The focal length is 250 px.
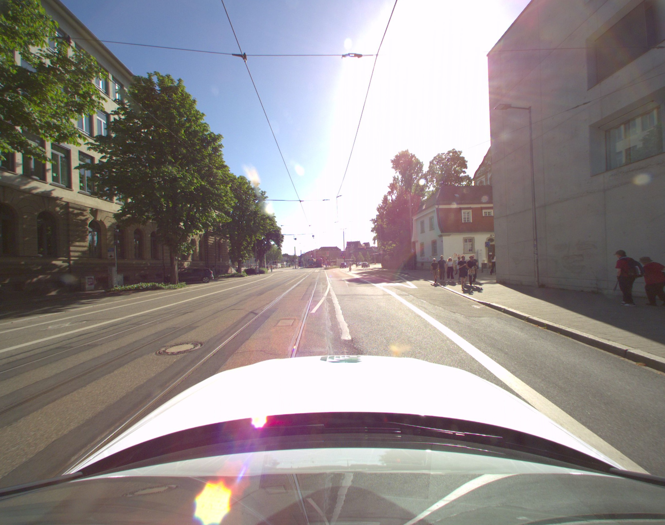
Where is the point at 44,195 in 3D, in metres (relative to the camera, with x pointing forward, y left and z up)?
(15.88, 18.66, 4.10)

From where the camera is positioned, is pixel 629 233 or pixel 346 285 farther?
pixel 346 285

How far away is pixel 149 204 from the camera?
16.6 metres

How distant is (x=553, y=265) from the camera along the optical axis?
11209mm

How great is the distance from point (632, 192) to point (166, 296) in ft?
70.0

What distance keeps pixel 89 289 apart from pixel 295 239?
26184 millimetres

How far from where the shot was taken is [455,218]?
2979cm

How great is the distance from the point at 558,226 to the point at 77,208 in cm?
2925

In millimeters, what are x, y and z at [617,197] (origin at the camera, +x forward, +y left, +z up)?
(8678, -9768, 2202)

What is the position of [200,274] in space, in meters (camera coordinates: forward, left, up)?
(24.71, 13.60, -1.28)

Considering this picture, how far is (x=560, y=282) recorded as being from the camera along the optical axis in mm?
10896

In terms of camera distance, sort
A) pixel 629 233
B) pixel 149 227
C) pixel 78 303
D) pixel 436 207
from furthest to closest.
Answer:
pixel 436 207 → pixel 149 227 → pixel 78 303 → pixel 629 233

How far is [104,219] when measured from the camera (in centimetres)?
2021

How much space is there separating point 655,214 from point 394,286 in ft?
34.4

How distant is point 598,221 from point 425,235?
83.0ft

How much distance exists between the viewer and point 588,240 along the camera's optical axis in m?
9.69

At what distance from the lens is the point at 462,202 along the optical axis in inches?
1189

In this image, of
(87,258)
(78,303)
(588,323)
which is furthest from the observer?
(87,258)

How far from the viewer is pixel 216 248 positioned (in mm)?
40593

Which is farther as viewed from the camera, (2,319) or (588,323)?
(2,319)

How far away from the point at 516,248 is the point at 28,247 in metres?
28.2

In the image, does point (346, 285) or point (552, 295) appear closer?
point (552, 295)

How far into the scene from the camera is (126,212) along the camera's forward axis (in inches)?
712
